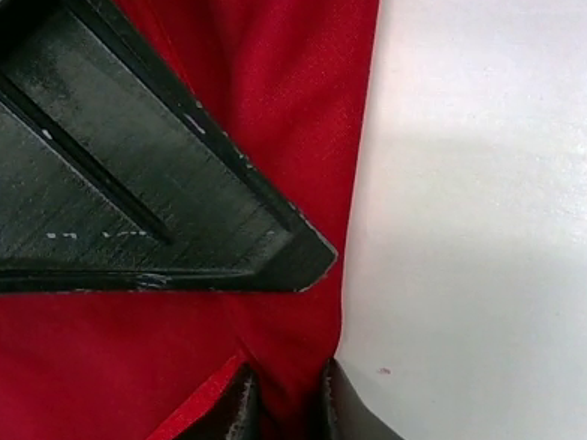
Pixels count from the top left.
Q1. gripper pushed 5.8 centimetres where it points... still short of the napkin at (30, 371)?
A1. no

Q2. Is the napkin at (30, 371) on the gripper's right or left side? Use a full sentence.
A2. From the hand's current position, the napkin at (30, 371) is to the left.

